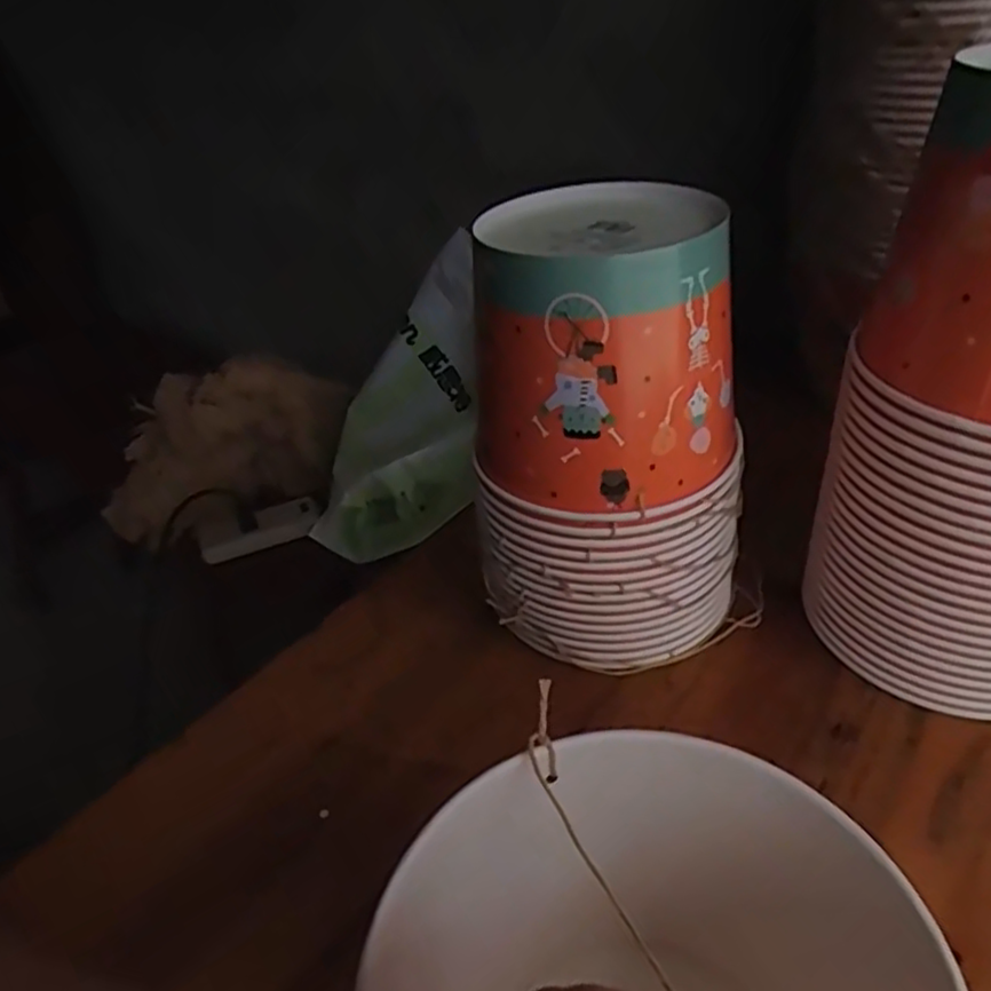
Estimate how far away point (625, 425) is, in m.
0.39
